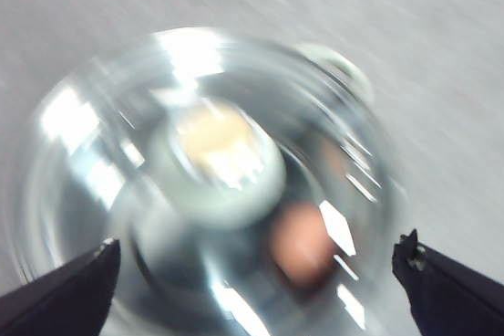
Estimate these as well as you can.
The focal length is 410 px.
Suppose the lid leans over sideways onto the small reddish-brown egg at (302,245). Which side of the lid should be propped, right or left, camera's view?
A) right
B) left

A

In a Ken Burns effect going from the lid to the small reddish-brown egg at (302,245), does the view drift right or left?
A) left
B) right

B

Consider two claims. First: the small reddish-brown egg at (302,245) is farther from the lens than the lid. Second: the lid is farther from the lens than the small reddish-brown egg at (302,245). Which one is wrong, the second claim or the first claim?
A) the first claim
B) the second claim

B

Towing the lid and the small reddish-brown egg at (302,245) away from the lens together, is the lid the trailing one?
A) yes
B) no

A

